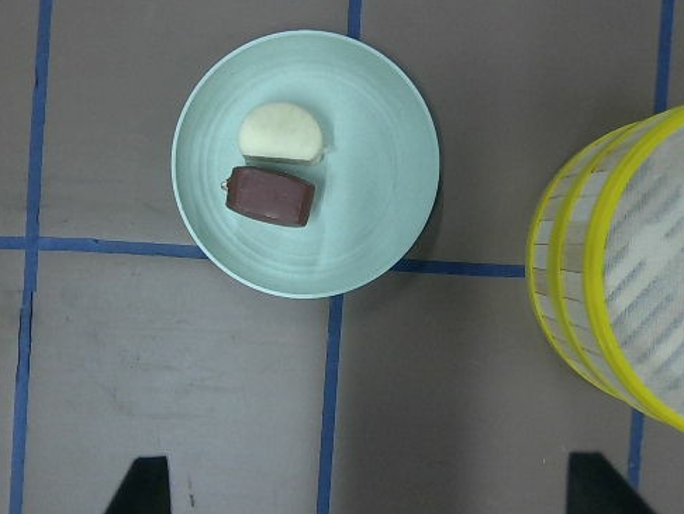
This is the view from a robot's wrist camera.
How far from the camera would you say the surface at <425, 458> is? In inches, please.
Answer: 20.5 inches.
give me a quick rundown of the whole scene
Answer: A grey surface is marked into a grid with blue tape, with a pale blue-green plate near the top holding a cream rounded piece and a dark brown piece. A whitish round container with yellow bands is partly in view on the right. Two dark gripper fingertips show at the bottom edge.
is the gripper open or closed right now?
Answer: Open, fingers wide apart.
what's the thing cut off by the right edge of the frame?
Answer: It's a round whitish woven-looking container with bright yellow bands.
